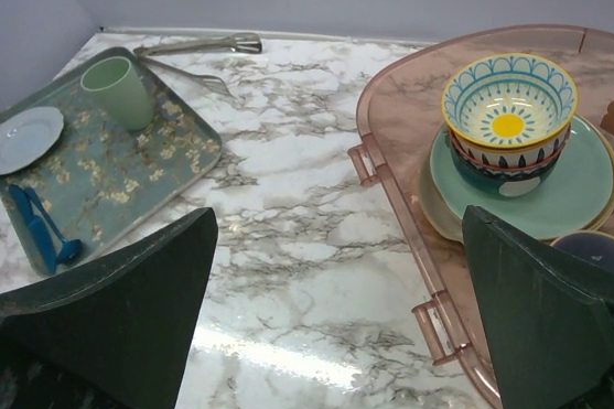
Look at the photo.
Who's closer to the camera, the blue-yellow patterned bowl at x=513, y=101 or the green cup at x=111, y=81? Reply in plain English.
The blue-yellow patterned bowl, by the look of it.
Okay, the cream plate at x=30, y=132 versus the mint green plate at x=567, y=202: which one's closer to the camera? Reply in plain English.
The mint green plate sits closer.
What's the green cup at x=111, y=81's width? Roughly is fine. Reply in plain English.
Around 0.07 m, I'd say.
